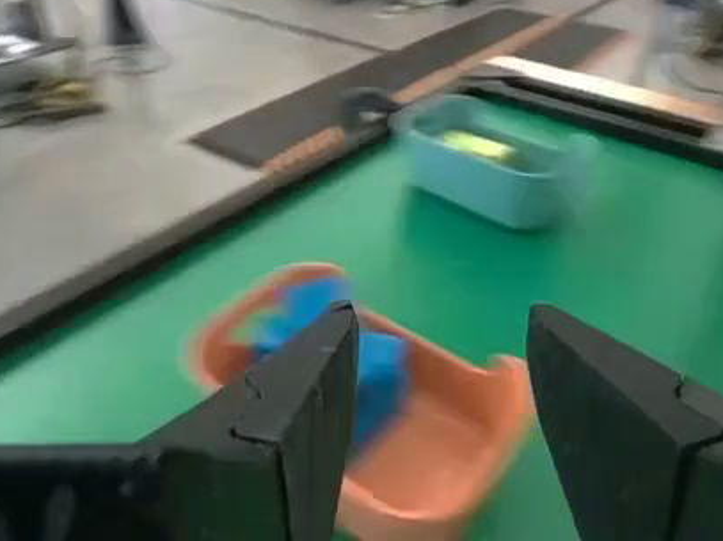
The depth of the orange tray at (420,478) is 28.7 cm.
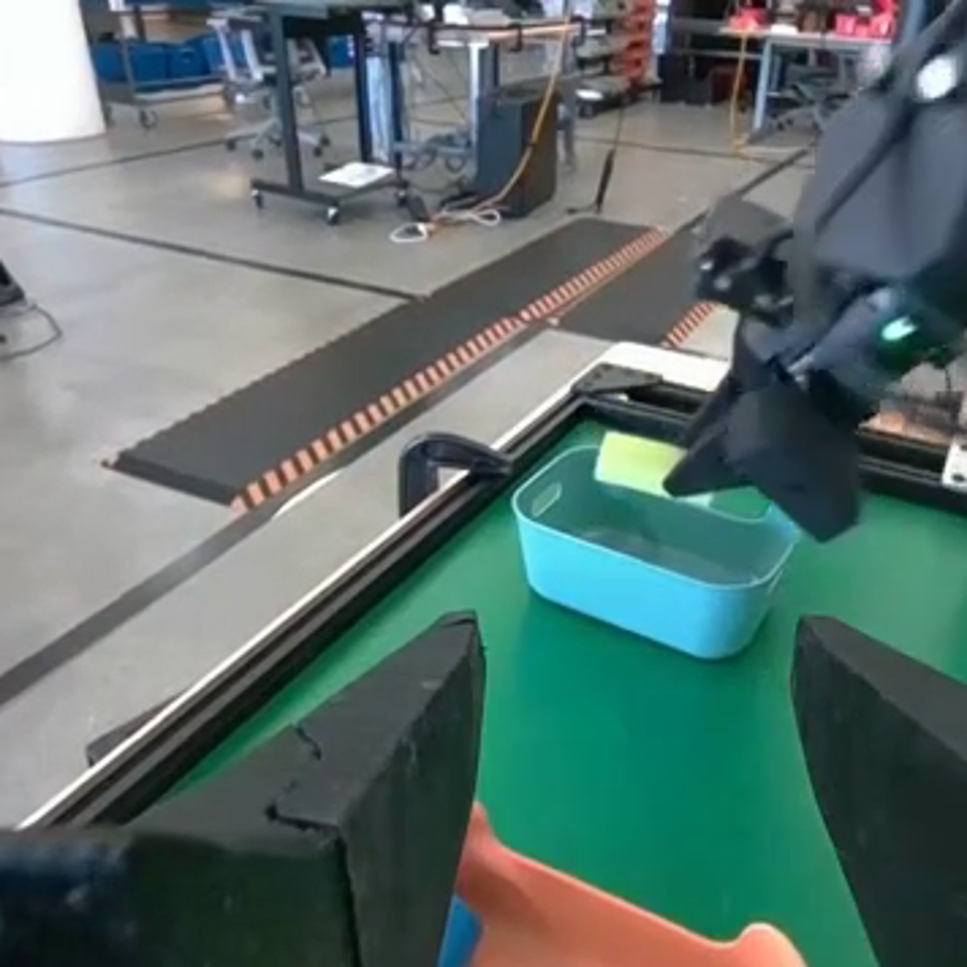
The depth of the orange tray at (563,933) is 32.5 cm.
